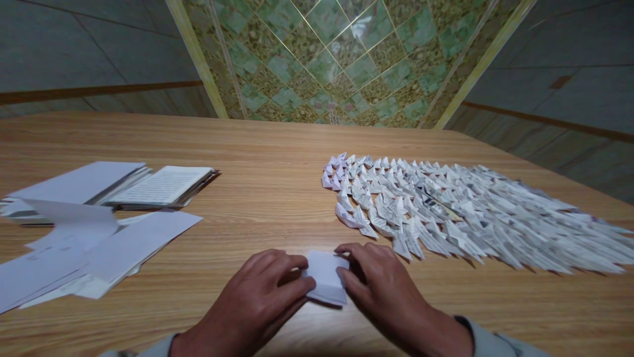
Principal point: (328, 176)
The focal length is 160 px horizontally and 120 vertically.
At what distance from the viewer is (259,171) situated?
0.453 meters

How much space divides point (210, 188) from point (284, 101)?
6.687 feet

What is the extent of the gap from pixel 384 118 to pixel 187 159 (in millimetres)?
2316

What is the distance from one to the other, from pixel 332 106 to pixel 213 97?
57.39 inches

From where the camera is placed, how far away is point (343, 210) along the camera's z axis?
333 millimetres

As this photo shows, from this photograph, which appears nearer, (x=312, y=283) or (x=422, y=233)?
(x=312, y=283)

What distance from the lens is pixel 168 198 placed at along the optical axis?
0.300m

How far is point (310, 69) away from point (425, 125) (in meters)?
1.796

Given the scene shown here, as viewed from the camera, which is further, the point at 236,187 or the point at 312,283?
the point at 236,187

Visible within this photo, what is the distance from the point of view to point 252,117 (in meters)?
2.096

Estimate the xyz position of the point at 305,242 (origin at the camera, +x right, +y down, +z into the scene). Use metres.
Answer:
(-0.041, 0.156, 0.276)

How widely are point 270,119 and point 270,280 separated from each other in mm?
2331

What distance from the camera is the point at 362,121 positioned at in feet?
7.104

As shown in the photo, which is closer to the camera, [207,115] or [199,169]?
[199,169]

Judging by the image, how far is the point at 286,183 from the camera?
0.410 meters

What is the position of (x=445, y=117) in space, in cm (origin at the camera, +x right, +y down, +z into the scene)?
(161.4, -108.8, 216.0)

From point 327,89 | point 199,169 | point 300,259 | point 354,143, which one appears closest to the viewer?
point 300,259

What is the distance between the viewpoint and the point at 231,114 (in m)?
2.118

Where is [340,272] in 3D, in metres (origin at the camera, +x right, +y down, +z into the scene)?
(0.017, 0.182, 0.223)

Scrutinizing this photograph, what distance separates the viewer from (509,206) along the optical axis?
1.234 ft

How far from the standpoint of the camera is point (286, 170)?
46.2cm

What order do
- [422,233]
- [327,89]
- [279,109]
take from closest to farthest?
[422,233], [327,89], [279,109]

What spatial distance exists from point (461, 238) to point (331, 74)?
218.2 cm
